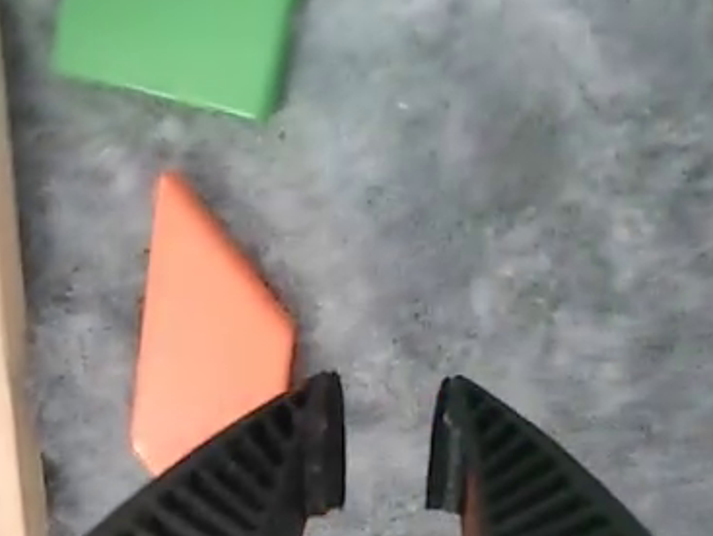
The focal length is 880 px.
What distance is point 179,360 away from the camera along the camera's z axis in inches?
6.18

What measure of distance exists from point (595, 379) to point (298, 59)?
78 millimetres

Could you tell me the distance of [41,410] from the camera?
0.551 feet

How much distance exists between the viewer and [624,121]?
5.90 inches

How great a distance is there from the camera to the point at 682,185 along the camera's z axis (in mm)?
151

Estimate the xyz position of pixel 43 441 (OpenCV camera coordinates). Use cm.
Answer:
(-5.9, 3.3, 16.9)

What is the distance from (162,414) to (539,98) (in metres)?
0.087

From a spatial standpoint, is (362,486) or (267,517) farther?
(362,486)

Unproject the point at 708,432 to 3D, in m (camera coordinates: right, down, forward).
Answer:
(0.065, 0.030, 0.161)

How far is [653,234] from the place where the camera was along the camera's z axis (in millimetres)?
154

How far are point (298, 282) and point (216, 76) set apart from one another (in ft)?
0.127

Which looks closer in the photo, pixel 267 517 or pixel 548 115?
pixel 267 517

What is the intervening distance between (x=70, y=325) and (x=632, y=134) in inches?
4.18

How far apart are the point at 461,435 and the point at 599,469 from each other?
0.060 meters

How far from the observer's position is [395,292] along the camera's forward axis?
6.25 inches

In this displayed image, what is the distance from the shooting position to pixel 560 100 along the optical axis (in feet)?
0.491

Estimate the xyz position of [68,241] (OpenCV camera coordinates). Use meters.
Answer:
(-0.052, -0.005, 0.161)

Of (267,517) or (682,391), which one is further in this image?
(682,391)

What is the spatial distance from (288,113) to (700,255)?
76mm

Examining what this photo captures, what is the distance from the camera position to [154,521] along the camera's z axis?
9.7cm

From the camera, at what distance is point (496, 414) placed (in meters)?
0.117
